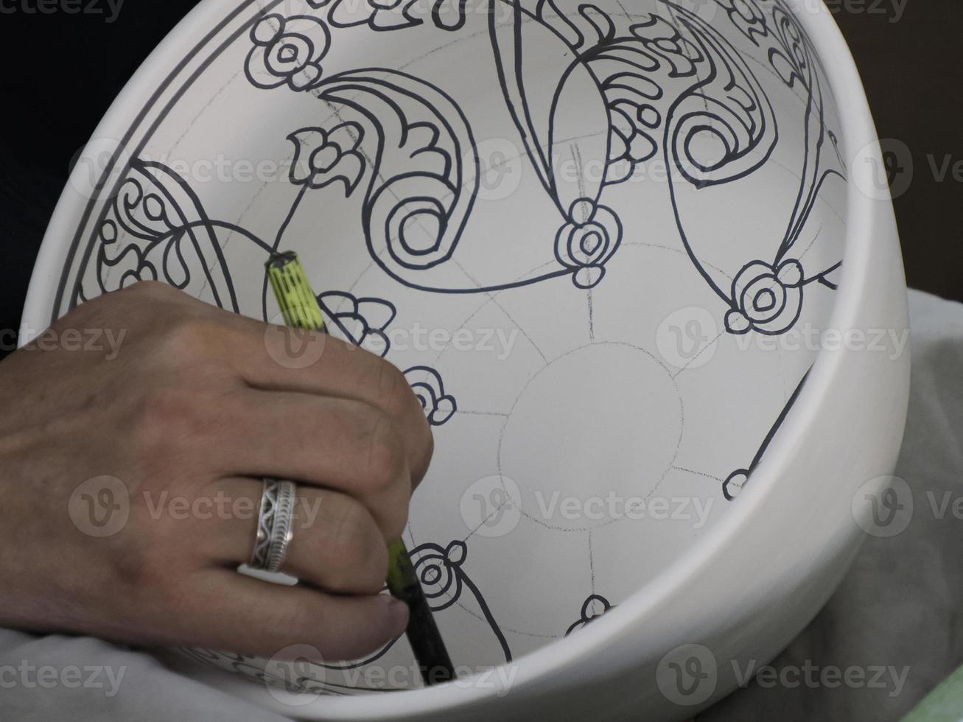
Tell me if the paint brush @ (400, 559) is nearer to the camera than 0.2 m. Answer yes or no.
no
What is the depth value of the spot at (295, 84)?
0.435 m
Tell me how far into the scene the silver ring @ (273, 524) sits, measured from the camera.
0.324 m
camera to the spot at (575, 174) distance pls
0.460 m
